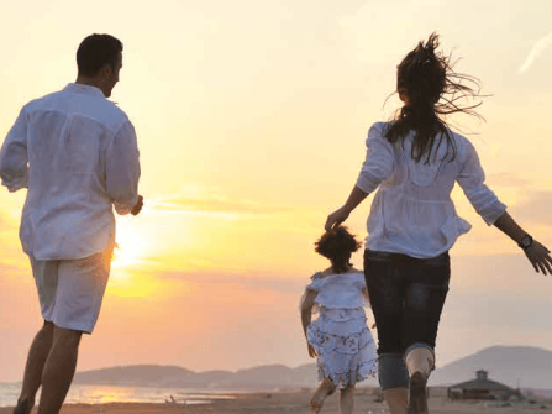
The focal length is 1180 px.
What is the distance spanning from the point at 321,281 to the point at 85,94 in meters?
5.85

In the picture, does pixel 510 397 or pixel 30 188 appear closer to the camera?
pixel 30 188

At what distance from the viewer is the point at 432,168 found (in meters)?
6.43

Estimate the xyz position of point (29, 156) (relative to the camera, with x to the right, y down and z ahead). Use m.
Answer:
(-1.33, -0.27, 6.43)

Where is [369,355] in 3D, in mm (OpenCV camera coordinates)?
(964, 1523, 12059)

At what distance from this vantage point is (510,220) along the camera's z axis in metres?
6.57

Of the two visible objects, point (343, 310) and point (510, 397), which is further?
point (510, 397)

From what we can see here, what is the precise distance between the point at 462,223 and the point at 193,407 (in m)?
15.0

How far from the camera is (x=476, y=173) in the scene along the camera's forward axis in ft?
21.6

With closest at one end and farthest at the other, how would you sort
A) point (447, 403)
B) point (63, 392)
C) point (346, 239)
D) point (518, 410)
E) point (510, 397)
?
1. point (63, 392)
2. point (346, 239)
3. point (518, 410)
4. point (447, 403)
5. point (510, 397)

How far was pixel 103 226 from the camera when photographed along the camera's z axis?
20.9 feet

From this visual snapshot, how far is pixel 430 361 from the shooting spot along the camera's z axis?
245 inches

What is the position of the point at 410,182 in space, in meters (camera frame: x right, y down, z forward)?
(0.74, -0.14, 6.41)

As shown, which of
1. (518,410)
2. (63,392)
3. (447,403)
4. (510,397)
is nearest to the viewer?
(63,392)

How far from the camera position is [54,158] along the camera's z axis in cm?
635

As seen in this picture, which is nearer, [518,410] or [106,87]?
[106,87]

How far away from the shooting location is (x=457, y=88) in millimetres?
6603

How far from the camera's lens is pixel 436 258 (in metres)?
6.37

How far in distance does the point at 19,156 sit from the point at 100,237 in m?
0.67

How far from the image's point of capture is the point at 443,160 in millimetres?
6444

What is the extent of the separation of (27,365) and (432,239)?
2.31 m

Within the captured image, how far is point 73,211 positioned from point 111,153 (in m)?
0.37

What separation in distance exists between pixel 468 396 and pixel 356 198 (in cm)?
4288
